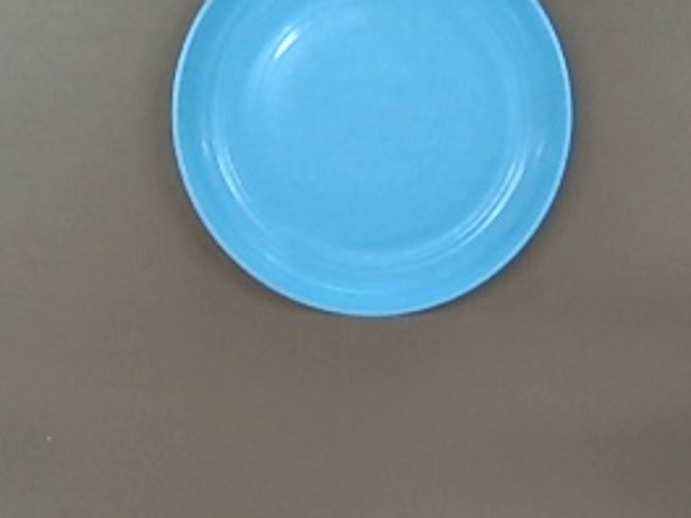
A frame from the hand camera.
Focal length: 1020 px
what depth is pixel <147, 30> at Roughly 52.8 cm.
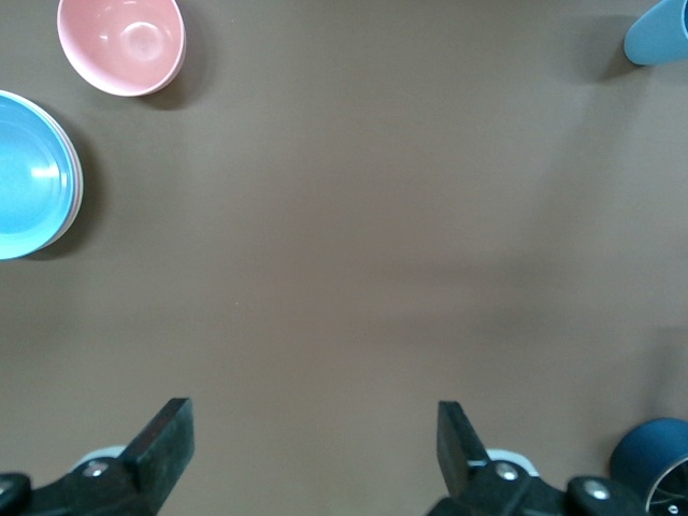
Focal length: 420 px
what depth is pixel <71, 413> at Roughly 60.2 cm.
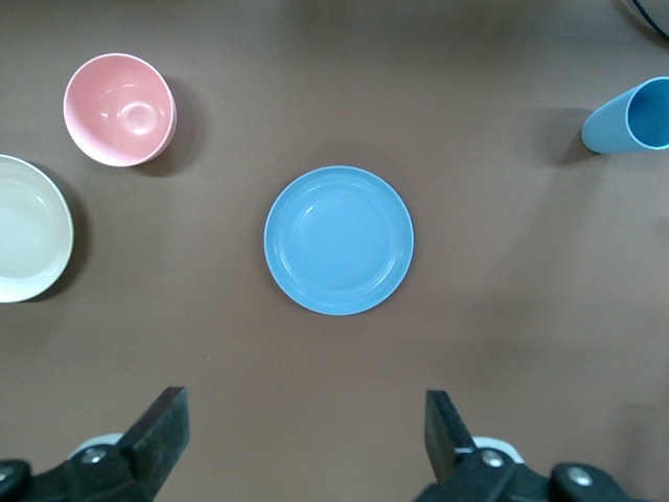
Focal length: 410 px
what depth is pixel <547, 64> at Roughly 53.8 cm.
